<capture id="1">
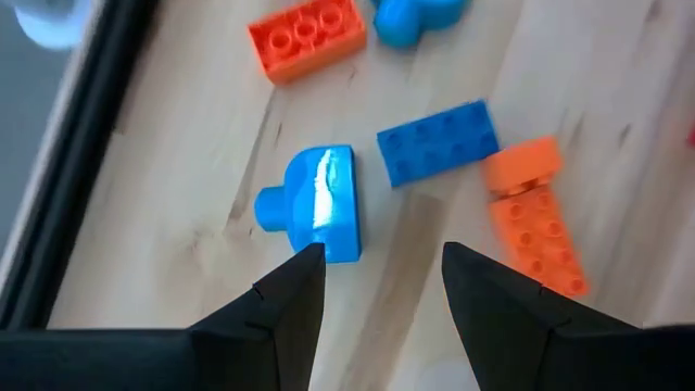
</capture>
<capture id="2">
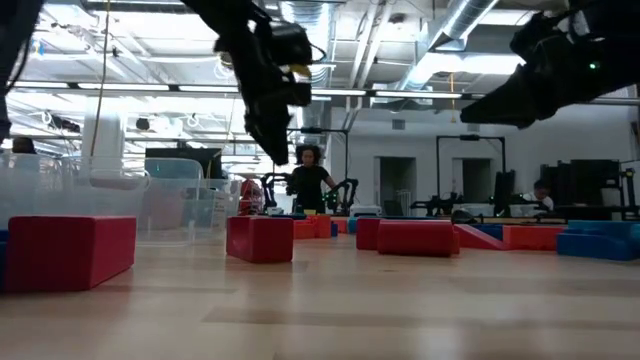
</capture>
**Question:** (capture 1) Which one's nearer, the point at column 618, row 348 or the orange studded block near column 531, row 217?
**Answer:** the point at column 618, row 348

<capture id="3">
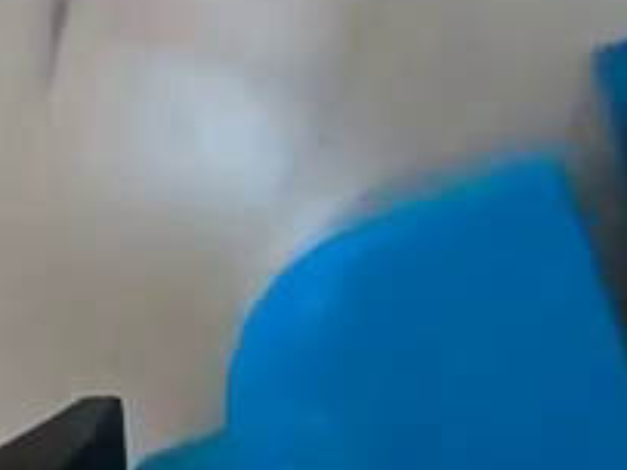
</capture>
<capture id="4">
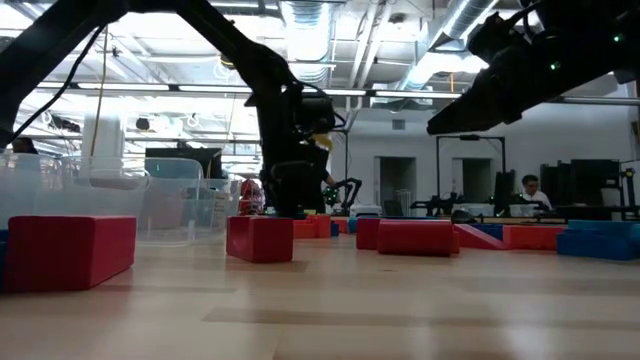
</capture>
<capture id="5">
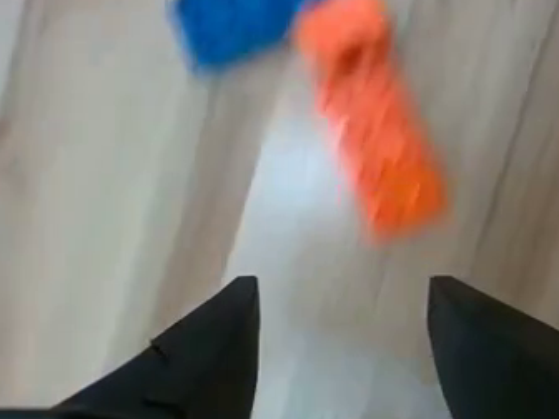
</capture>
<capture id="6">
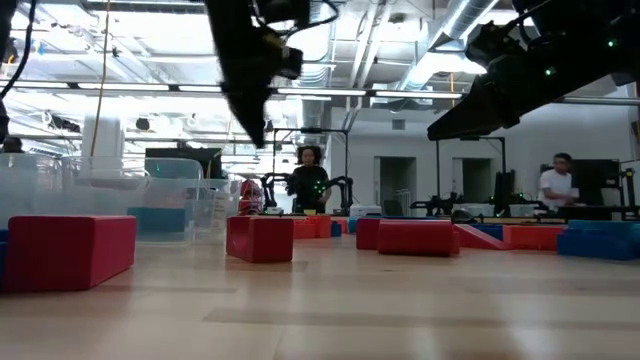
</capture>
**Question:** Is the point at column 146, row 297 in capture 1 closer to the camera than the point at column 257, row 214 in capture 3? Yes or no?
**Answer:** no

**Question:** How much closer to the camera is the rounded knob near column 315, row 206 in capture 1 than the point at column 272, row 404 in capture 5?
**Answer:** 4.6 centimetres

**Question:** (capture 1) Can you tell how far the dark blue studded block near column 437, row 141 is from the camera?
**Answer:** 19.7 centimetres

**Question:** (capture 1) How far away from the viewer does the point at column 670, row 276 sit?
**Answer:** 20.5 centimetres

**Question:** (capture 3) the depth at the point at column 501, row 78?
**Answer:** 11.8 centimetres

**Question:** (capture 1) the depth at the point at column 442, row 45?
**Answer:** 21.7 centimetres

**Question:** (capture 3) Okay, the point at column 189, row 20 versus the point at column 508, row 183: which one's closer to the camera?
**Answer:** the point at column 508, row 183

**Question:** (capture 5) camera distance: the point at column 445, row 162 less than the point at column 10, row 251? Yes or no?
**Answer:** yes

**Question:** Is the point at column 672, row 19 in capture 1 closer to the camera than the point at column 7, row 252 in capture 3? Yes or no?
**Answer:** no

